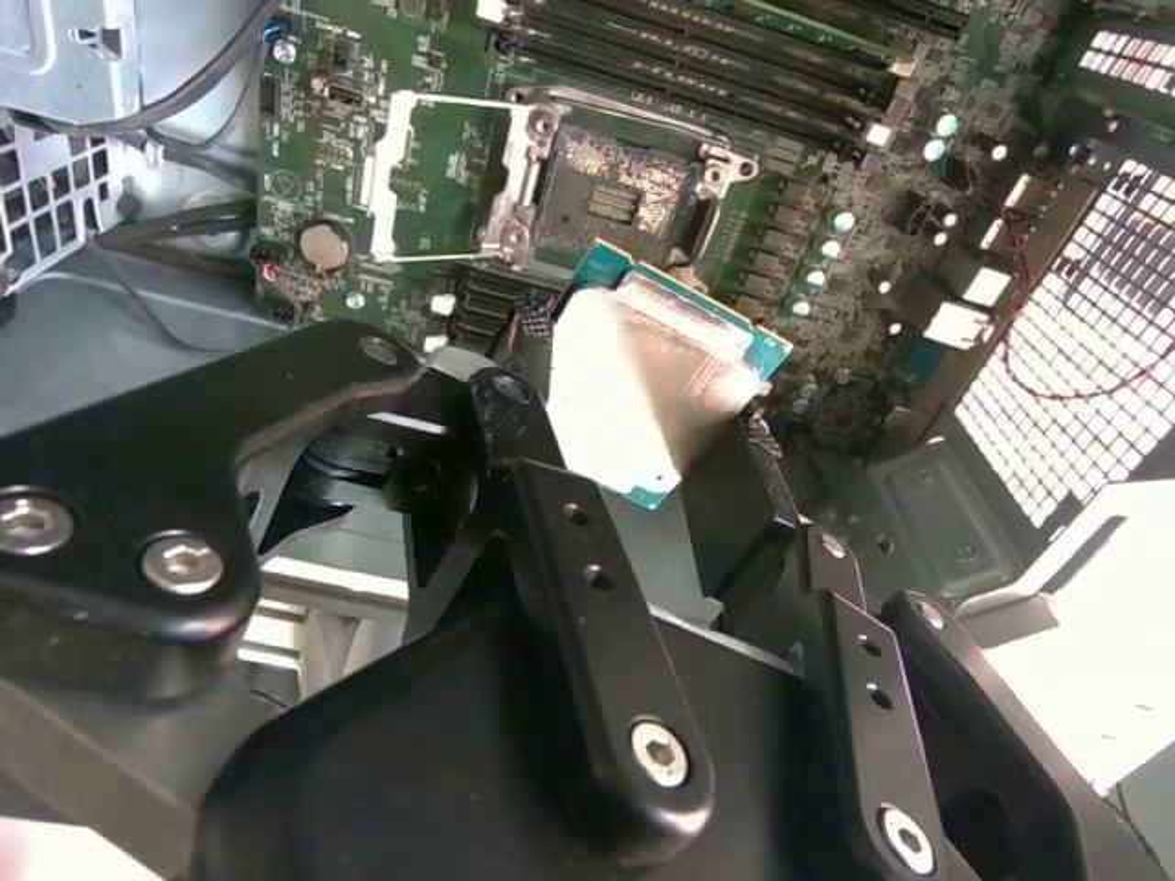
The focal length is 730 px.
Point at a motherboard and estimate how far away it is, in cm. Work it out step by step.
Location: (784, 155)
Opposite edges: (259, 225), (966, 225)
Size in the image = 966 − 259 = 707 px
True size ≈ 29.6 cm
Distance = focal length × true size ÷ size in the image = 730 × 29.6 ÷ 707 = 30.6 cm
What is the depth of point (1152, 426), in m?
0.218
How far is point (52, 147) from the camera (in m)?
0.263
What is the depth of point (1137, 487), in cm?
21.0
